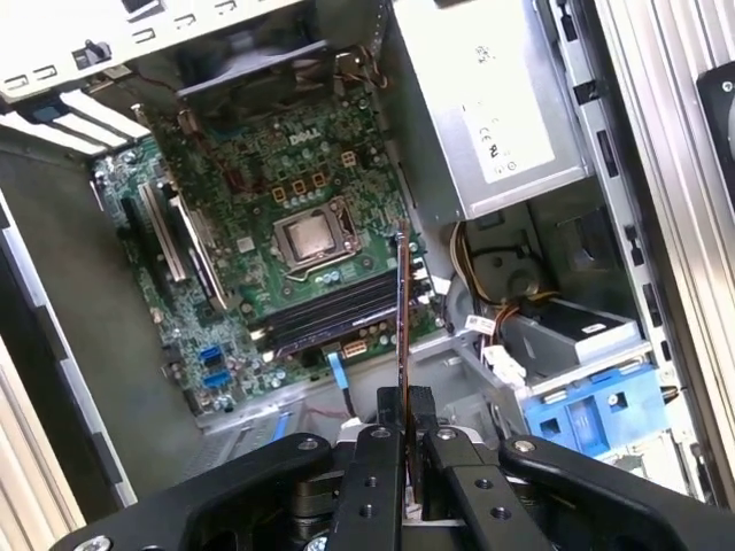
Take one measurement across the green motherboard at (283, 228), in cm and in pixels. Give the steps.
True size ≈ 24.4 cm
Edge pixels: (136, 277), (400, 191)
Apparent size = √((400 - 136)² + (277 - 191)²) = 278 px
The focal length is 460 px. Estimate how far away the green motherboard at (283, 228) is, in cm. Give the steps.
Depth = focal length · true size / apparent size = 460 · 24.4 / 278 = 40.4 cm
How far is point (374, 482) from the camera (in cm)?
9.4
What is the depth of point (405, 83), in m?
0.283
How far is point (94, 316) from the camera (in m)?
0.319
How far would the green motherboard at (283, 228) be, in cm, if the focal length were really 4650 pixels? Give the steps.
Depth = focal length · true size / apparent size = 4650 · 24.4 / 278 = 408.1 cm
